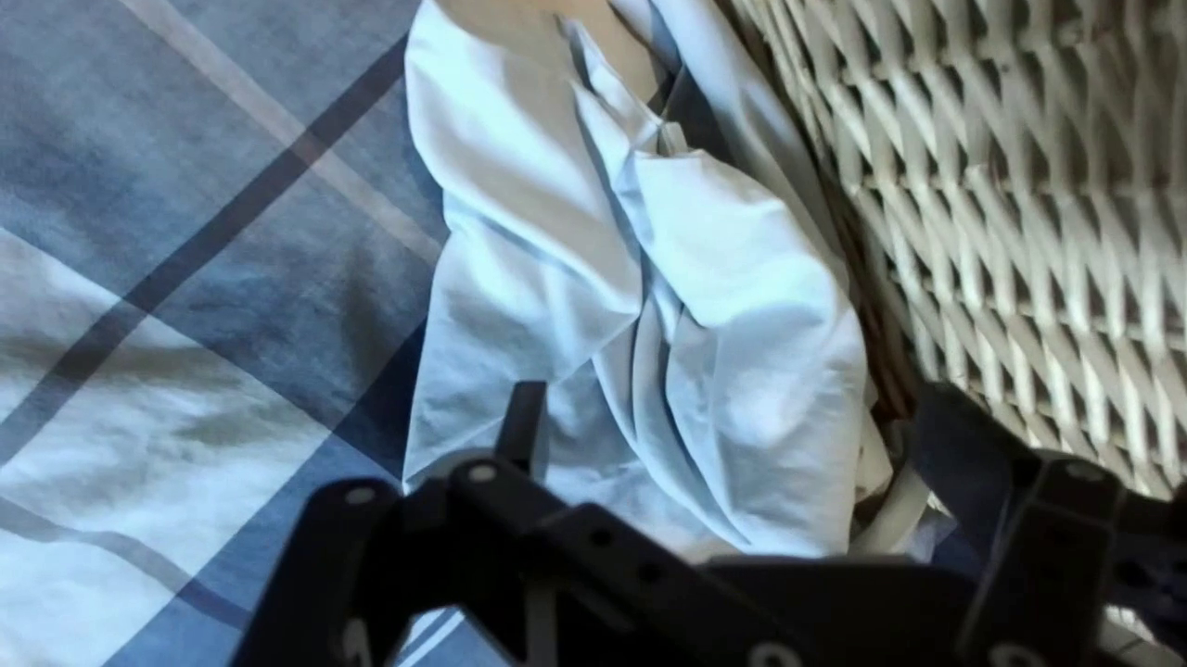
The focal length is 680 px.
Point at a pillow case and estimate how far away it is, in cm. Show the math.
Position in the image: (742, 371)
Edge pixels: (433, 279), (845, 282)
Span in the image = sqrt((845 - 433)^2 + (282 - 279)^2) = 412 px
Real span ≈ 15.7 cm
Distance = focal length * real span / span in the image = 680 * 15.7 / 412 = 25.9 cm
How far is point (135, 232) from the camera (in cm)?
22.1
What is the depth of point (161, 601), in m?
0.259
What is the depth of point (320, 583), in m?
0.088
